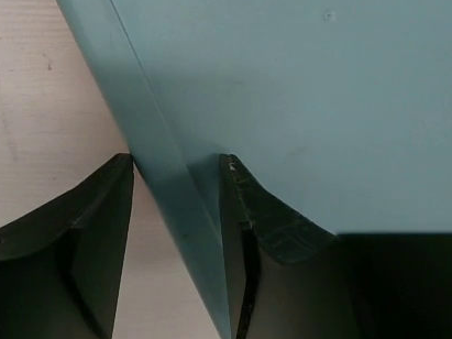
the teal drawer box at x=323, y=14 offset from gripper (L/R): Right 5 cm
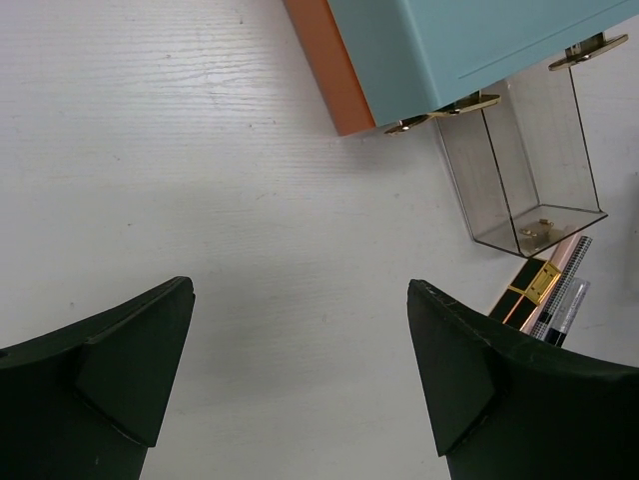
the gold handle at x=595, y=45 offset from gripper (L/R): Right 16 cm
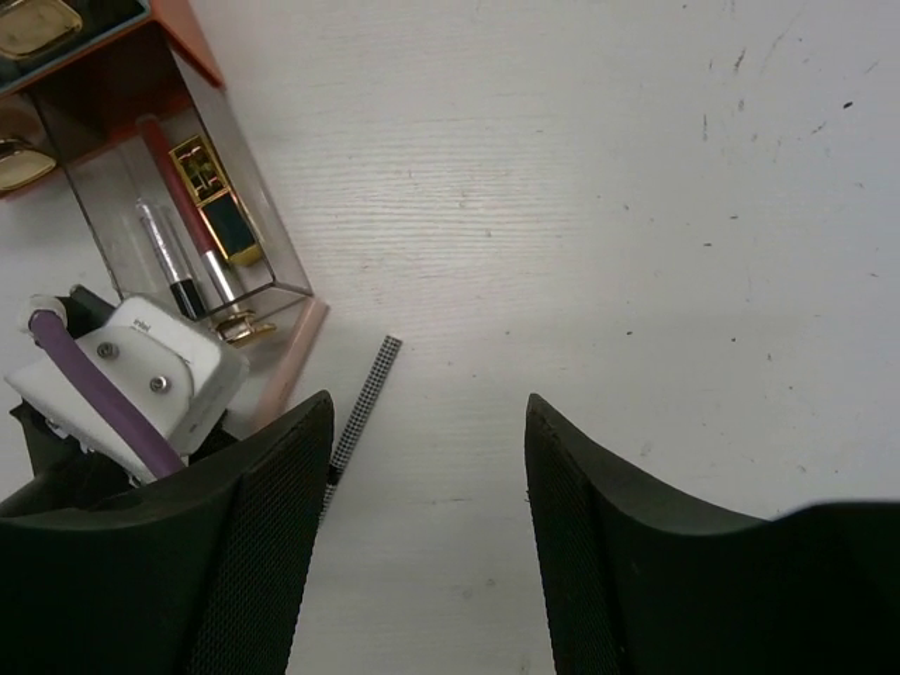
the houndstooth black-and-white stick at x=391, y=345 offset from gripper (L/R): Left 3 cm
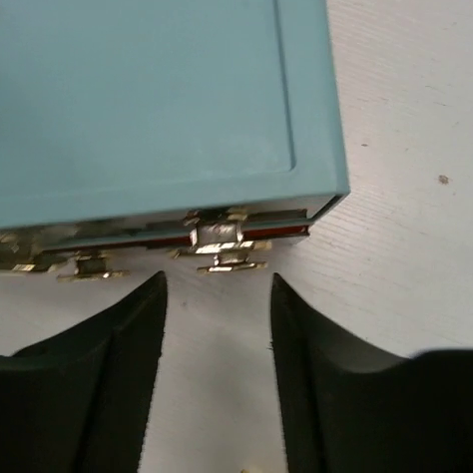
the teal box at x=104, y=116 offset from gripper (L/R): Left 3 cm
